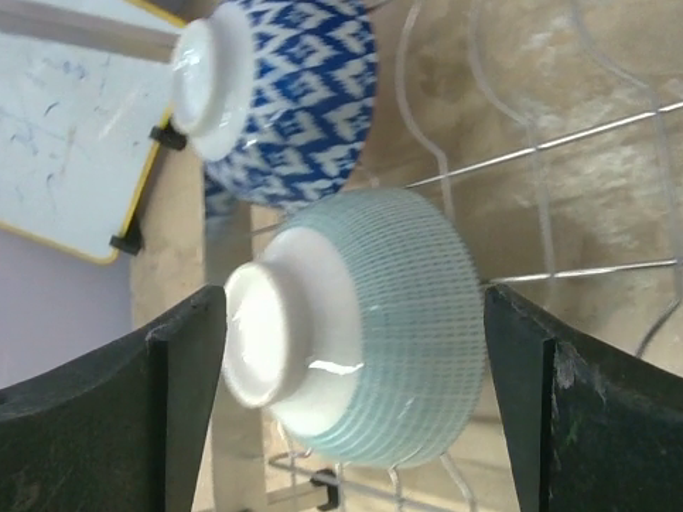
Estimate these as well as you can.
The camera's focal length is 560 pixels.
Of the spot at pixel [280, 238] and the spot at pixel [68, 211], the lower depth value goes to the spot at pixel [280, 238].
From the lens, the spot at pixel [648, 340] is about 191 millimeters away.
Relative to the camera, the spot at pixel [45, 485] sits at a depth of 66 millimeters.
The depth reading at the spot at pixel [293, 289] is 182 millimeters.
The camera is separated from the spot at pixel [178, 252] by 529 millimeters.
